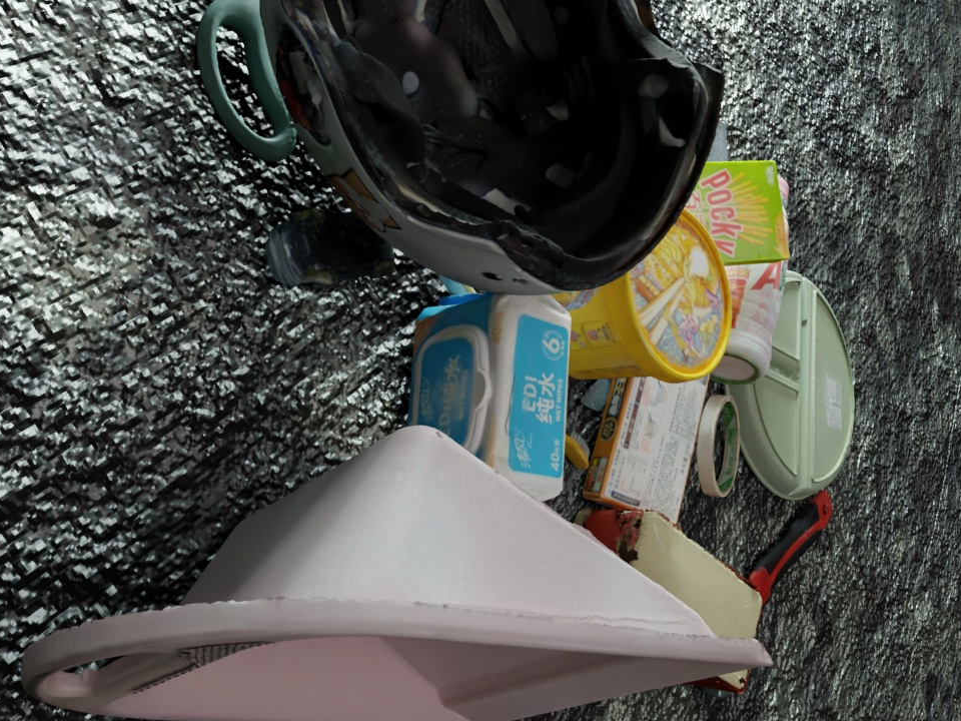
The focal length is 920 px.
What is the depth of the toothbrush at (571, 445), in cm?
63.0
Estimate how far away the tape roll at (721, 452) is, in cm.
77.0
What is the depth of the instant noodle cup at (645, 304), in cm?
63.4
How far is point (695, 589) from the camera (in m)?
0.63
